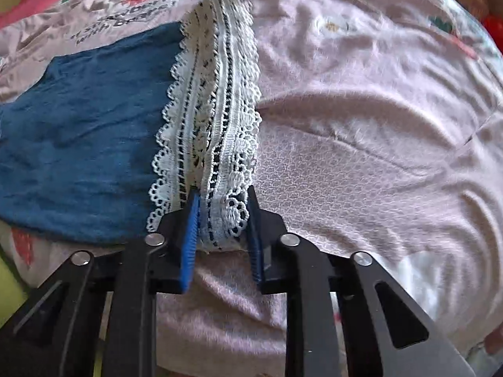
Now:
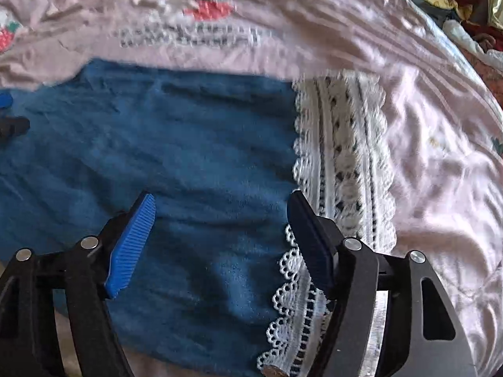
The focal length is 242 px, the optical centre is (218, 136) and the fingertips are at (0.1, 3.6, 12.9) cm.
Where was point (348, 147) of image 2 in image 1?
[211, 41]
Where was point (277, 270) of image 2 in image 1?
[154, 141]
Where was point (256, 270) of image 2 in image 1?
[140, 146]
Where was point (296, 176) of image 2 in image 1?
[174, 75]
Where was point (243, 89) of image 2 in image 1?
[146, 36]
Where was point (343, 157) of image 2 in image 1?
[208, 50]
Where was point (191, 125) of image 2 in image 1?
[113, 72]
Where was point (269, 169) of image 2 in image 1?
[159, 77]
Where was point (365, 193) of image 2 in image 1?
[222, 66]
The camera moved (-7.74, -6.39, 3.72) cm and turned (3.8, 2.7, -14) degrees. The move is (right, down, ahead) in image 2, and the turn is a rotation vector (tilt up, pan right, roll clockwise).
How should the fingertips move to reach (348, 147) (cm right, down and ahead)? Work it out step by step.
Same point in image 1: (211, 41)
Lens distortion: too large to triangulate
Depth ≈ 13.7 cm
Right of the camera ≈ 8.2 cm
Down from the camera ≈ 0.7 cm
From the fingertips = (right, down, depth) - fingertips = (8.2, 0.7, 13.7) - (0.1, 3.6, 12.9) = (8.1, -2.9, 0.8) cm
Would closing now pinch that exact spot? no
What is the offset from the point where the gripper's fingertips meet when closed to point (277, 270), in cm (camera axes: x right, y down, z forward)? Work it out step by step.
Same point in image 1: (154, 141)
Lens distortion: significant, but it mostly cancels in the depth
Corrected for the turn = (154, 141) rotated by (-3.8, -2.7, 14) degrees = (140, 140)
Shift in x = 140 - 277 = -137 px
Pixels from centre = 140 - 218 = -78 px
Depth = (focal length × move right - pixels from centre × move ahead) / shift = (242 × (-7.74) - (-78) × 3.72) / (-137) = (-1873.08 - (-290.16)) / (-137) = -1582.92 / (-137) = 11.6 cm
Right of the camera ≈ 3.2 cm
Down from the camera ≈ 7.4 cm
From the fingertips = (right, down, depth) - fingertips = (3.2, 7.4, 11.6) - (0.1, 3.6, 12.9) = (3.1, 3.8, -1.3) cm
Would closing now pinch that exact spot? no
